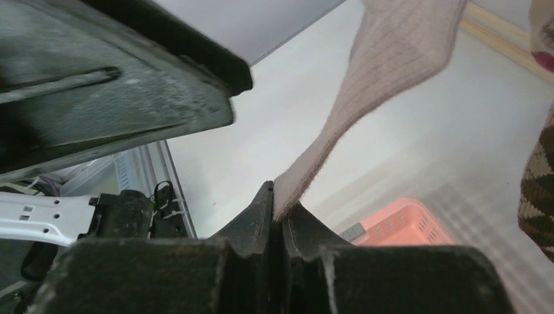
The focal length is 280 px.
The distance between the lens and point (434,56) is 86mm.
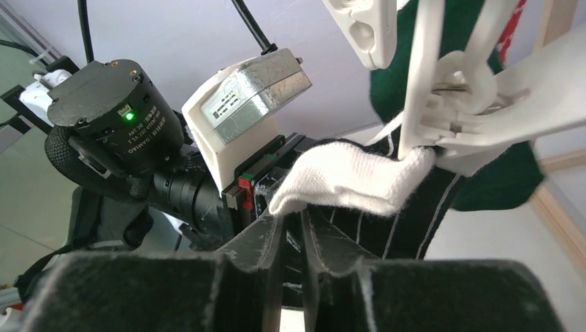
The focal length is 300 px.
The distance between the lens and point (98,41) is 578mm.
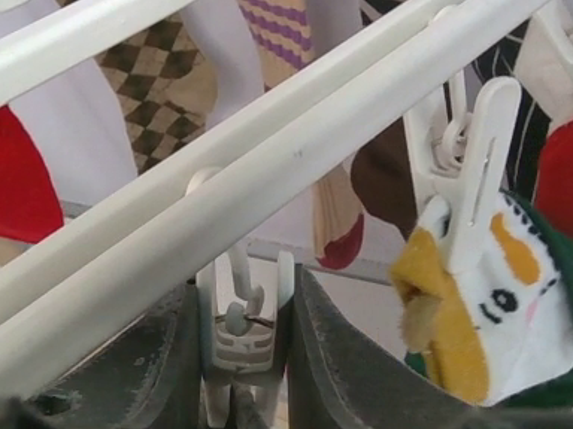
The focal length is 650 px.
The distance between the lens and point (363,103) is 142mm.
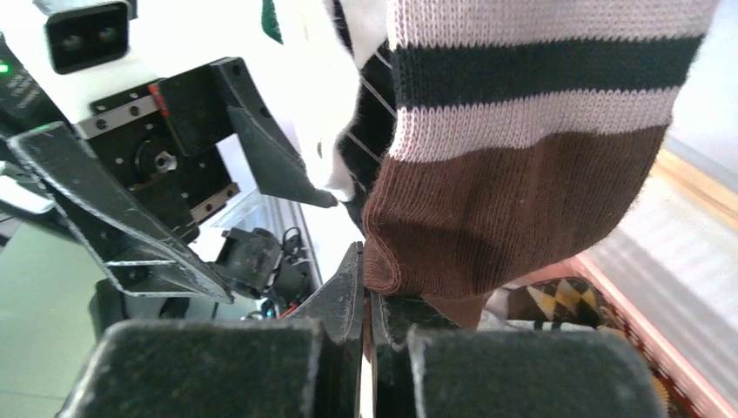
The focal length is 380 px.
The distance between the lens and point (591,361) is 31mm.
